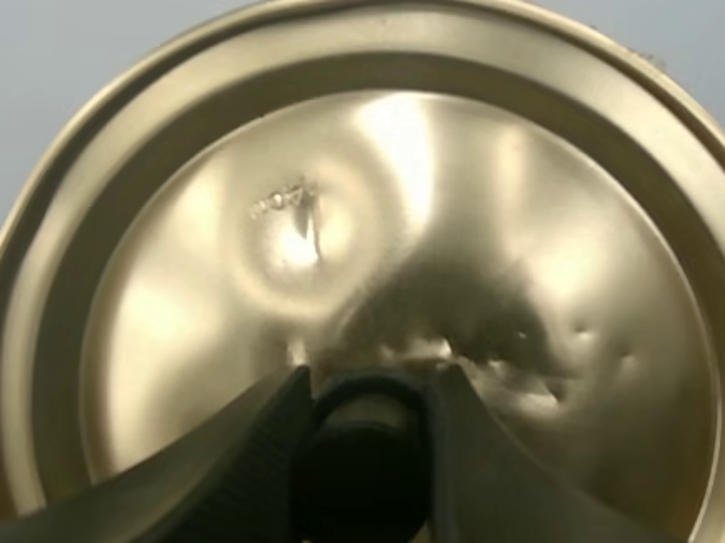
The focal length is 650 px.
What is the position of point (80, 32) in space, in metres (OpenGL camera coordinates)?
(-0.196, 0.168, -0.466)

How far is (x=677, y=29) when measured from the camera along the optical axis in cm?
38.9

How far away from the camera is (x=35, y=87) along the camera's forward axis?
1.565ft

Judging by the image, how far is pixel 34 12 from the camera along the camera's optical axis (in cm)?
47.0

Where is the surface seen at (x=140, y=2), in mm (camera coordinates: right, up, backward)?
(-153, 187, -456)

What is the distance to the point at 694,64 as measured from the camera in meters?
0.390

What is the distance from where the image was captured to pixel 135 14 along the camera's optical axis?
1.501ft

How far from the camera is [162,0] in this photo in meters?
0.453

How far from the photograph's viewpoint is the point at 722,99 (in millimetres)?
388

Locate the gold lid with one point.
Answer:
(392,200)

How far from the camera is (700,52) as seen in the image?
388 millimetres
